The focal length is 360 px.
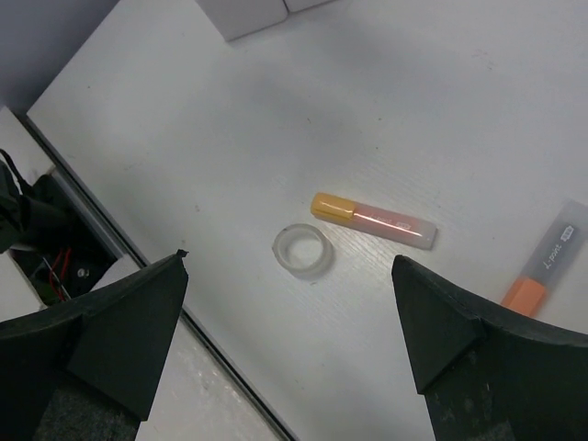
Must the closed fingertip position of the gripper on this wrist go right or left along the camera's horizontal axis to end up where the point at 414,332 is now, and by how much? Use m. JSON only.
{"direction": "right", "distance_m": 0.044}

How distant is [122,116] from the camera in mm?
498

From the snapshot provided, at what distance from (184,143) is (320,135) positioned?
0.578 feet

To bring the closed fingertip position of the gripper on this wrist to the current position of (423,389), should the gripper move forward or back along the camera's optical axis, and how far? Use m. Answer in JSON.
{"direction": "back", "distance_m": 0.037}

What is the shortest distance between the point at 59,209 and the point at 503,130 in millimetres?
514

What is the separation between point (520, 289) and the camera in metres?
0.271

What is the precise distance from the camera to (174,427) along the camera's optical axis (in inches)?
13.52

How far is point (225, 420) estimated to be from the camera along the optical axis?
32.9 cm

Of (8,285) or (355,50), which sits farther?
(8,285)

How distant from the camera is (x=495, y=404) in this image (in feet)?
0.230

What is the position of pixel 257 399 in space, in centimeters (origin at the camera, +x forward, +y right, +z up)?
(33.1, -4.1, -16.7)

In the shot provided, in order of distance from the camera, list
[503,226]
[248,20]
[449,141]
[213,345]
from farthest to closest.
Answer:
[248,20] > [213,345] > [449,141] > [503,226]

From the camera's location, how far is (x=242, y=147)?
41.4cm

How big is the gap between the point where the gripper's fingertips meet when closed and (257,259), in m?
0.223

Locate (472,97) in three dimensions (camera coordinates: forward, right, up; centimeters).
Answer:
(34.1, 16.3, 11.5)

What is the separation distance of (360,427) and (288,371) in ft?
0.249

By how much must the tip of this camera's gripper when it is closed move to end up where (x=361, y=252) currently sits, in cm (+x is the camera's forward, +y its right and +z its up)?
(18.6, 6.1, -1.3)

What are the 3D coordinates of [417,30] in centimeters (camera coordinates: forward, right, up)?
(38.2, 12.3, 20.0)

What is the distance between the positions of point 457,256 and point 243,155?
0.247 metres

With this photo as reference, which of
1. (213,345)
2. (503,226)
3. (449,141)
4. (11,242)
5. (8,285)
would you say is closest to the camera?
(503,226)

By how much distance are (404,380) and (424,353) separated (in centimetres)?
21.0

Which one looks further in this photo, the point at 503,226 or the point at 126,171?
the point at 126,171

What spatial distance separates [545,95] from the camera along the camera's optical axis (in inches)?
12.60

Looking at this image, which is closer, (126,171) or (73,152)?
(126,171)

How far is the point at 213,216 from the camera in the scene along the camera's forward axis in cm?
40.1

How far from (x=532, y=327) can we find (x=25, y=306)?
1.846ft

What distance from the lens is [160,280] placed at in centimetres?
12.3
